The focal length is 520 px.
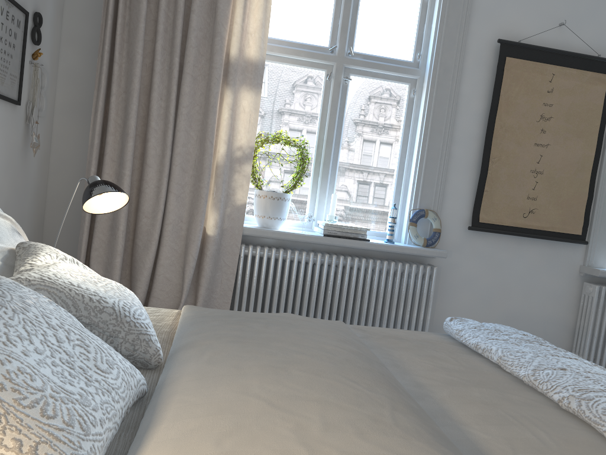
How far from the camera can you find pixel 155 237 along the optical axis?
270 cm

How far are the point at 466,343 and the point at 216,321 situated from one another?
790mm

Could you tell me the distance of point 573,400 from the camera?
114 centimetres

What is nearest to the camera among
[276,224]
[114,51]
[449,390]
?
[449,390]

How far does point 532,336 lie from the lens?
5.71 feet

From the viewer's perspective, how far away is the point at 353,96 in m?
3.18

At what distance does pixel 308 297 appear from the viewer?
3129 millimetres

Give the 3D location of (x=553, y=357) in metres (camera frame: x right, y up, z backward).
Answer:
(0.68, -0.33, -1.43)

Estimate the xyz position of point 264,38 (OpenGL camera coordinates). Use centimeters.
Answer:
(-20, 104, -274)

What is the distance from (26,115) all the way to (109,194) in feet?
3.16

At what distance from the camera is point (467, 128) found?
316cm

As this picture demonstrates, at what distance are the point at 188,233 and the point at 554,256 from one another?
7.40 ft

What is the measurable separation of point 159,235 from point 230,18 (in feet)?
3.93

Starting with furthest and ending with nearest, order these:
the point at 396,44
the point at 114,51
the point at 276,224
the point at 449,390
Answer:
the point at 396,44, the point at 276,224, the point at 114,51, the point at 449,390

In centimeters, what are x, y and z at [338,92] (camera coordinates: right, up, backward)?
(21, 86, -311)

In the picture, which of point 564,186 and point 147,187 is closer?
point 147,187

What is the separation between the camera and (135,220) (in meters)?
2.76

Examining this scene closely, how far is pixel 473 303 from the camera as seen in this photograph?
327cm

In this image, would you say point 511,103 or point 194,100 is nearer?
point 194,100

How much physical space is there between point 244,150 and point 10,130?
3.59 feet

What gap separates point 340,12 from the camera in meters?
3.10

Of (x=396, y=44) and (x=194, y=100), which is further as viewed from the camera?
(x=396, y=44)

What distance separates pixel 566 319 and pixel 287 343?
9.07 feet
